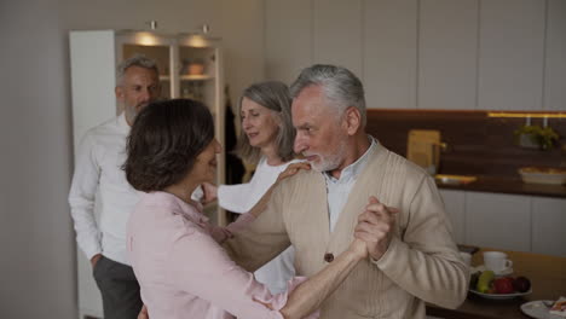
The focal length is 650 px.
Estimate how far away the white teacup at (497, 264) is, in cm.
296.5
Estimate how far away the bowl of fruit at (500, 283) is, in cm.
267.6
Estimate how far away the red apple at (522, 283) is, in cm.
267.8
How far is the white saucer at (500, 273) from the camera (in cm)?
296.8
